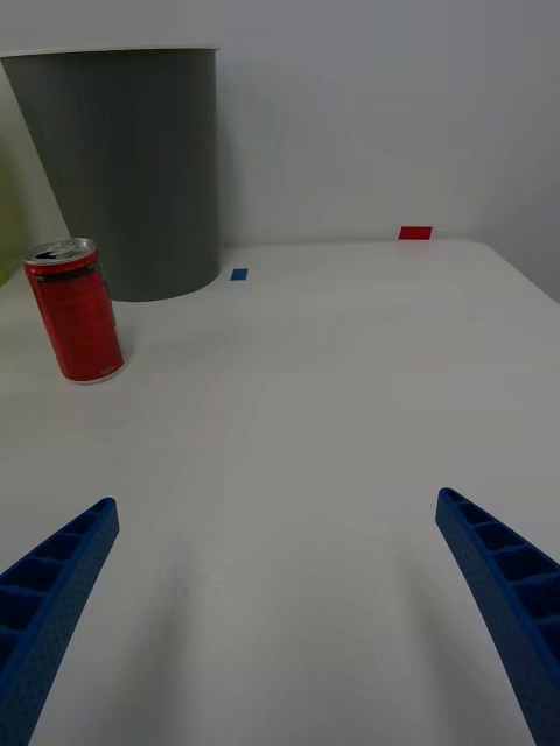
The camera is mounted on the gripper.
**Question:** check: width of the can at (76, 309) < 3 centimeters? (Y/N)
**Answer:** N

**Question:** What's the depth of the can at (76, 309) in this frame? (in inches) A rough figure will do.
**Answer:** Looks like 13 inches.

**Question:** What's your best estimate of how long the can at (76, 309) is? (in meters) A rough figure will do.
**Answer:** Around 0.11 meters long.

